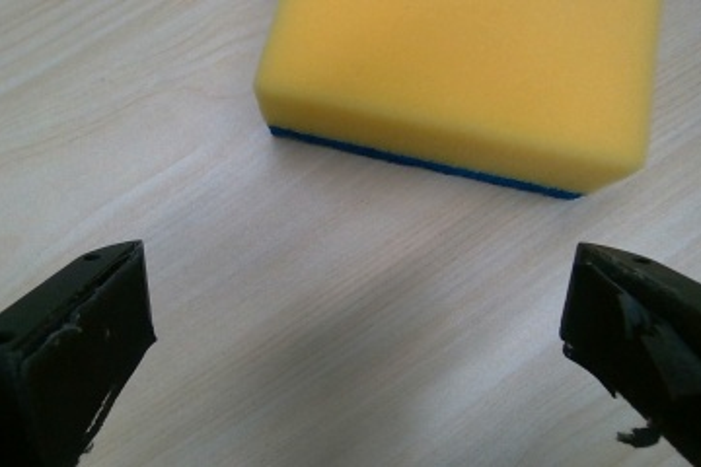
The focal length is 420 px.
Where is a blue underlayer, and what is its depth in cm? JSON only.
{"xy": [287, 133], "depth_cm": 14.8}
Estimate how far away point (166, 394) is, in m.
0.140
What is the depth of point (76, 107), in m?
0.158
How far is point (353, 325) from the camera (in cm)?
14.2
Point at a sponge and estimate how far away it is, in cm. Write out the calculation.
Pixel: (485, 90)
Opposite edges: (258, 99), (649, 99)
Span in the image = 649 - 258 = 391 px
True span ≈ 11.2 cm
Depth = focal length × true span / span in the image = 420 × 11.2 / 391 = 12.0 cm
